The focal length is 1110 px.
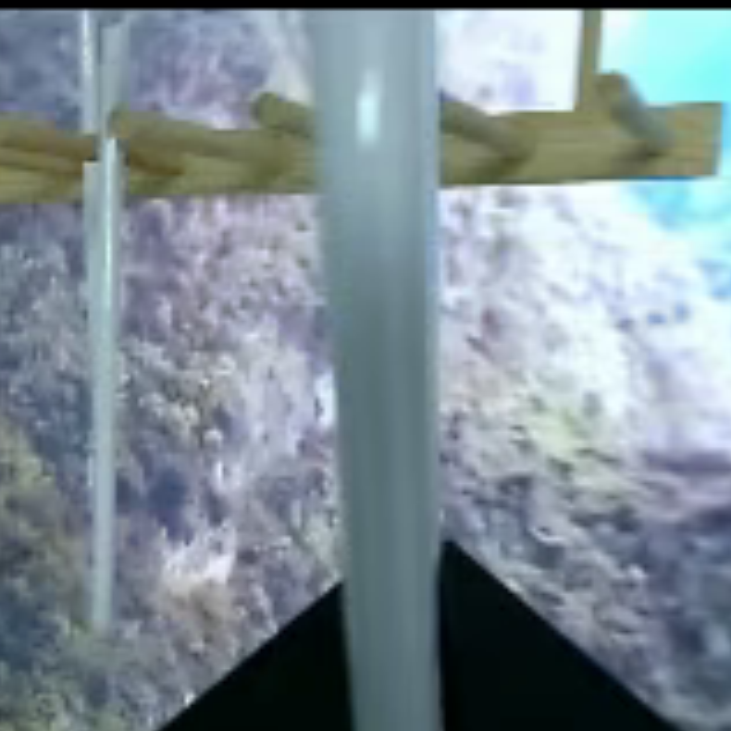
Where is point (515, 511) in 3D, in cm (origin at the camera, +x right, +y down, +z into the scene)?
(4.7, 4.6, 34.5)

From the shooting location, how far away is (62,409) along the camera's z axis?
417 mm

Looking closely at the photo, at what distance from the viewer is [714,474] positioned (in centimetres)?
32.0

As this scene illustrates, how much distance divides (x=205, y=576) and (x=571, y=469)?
0.138 metres

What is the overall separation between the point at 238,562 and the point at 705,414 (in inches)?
6.57

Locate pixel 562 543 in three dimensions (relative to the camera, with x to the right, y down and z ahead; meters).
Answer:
(0.060, 0.055, 0.339)

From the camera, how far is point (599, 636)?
1.101 feet

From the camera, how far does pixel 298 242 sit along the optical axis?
0.373m

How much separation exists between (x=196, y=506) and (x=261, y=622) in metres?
0.047

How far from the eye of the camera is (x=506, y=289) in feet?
1.130

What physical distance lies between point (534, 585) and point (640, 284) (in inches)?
3.86

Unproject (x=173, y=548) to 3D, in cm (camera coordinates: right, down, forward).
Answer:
(-6.9, 6.6, 39.8)

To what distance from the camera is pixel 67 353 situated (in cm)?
41.6

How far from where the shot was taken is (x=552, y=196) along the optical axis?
13.31 inches

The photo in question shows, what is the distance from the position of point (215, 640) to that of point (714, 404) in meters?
0.191

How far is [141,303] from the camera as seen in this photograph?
0.400 meters

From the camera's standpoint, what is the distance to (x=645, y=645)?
329 millimetres
